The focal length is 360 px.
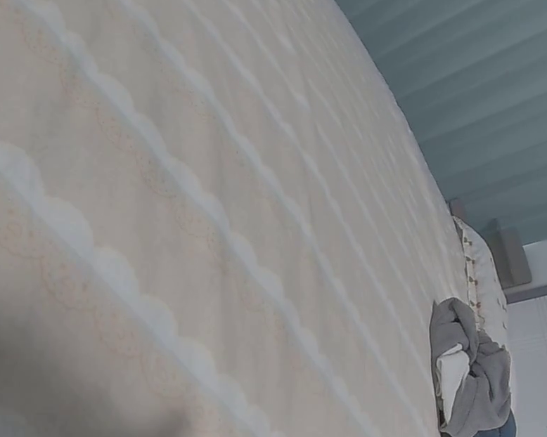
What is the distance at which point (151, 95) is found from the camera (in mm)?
201

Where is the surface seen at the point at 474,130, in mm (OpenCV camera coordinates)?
(838, -373, 1499)

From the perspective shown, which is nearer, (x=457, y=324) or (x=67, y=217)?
(x=67, y=217)

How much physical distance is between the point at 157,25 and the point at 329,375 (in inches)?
10.92

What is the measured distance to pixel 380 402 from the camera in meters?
0.33

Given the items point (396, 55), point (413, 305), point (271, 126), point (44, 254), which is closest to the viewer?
point (44, 254)

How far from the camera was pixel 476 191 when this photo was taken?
1.67 m

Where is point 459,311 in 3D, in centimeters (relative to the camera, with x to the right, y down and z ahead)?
(33.1, 14.8, 62.2)

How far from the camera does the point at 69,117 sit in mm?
147

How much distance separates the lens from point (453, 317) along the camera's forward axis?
2.028ft

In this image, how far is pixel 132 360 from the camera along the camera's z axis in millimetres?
131

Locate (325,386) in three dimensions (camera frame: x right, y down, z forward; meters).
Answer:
(0.043, 0.118, 0.253)

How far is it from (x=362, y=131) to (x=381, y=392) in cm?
38.4

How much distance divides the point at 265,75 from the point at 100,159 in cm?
22.9

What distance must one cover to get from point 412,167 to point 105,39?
33.51 inches

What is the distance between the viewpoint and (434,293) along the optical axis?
0.68 m

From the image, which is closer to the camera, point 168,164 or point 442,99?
point 168,164

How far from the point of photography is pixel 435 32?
4.314ft

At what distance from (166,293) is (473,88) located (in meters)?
1.59

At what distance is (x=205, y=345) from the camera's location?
0.552ft

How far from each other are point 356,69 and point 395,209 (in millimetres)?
348

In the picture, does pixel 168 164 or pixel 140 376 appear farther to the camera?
pixel 168 164

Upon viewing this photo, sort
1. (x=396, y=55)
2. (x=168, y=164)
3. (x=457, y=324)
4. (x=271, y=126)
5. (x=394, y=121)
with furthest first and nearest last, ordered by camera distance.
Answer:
(x=396, y=55) → (x=394, y=121) → (x=457, y=324) → (x=271, y=126) → (x=168, y=164)
